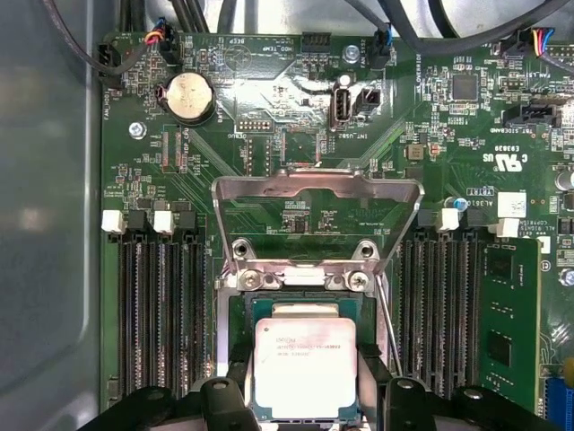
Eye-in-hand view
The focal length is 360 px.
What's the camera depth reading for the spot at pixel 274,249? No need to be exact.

16 cm

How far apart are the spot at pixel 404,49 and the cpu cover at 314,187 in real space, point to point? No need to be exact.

7 cm

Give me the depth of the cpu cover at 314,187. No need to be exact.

15 cm

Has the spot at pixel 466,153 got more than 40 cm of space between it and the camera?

Nope

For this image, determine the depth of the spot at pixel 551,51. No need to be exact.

16 cm

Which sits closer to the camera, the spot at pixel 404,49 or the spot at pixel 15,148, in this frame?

The spot at pixel 15,148

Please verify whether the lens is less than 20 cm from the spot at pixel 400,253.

Yep

